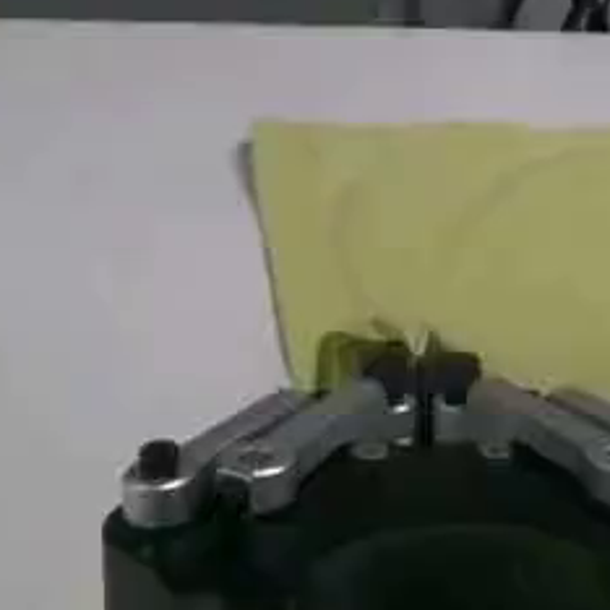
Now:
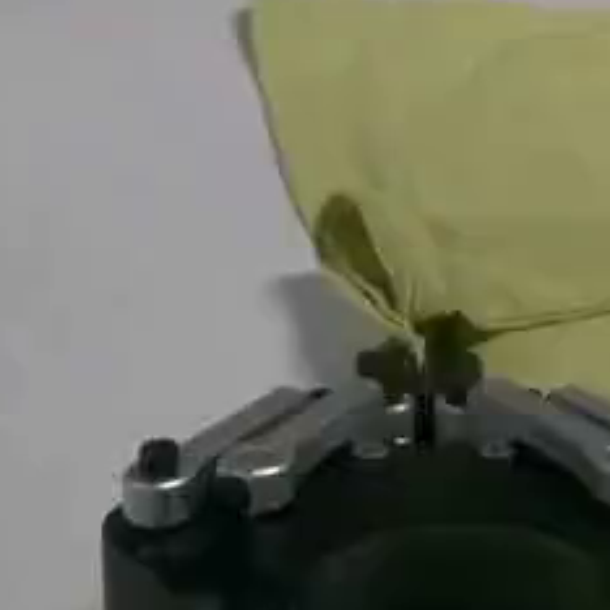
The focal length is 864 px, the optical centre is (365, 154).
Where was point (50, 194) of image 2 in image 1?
[49, 522]
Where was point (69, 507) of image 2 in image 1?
out of view
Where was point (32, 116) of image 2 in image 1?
[31, 387]
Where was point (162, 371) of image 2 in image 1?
out of view
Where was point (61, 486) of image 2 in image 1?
out of view
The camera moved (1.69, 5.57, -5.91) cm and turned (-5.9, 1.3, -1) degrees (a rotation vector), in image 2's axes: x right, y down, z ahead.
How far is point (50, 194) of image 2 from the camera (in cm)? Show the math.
In image 1: (49, 522)
Lens distortion: small
With the camera's turn undone = (49, 522) rotated by (5.9, -1.3, 1) degrees = (33, 418)
Shift in y = 418 - 194 = 224 px
Pixels from centre = 418 - 154 = 264 px
Depth = (focal length · move down - pixels from centre · move ahead) / shift = (864 · 5.57 - 264 · (-5.91)) / 224 = (4812.48 - (-1560.24)) / 224 = 6372.72 / 224 = 28.4 cm
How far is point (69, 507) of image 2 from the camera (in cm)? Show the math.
In image 1: out of view, so can't triangulate
Depth ≈ 18.7 cm
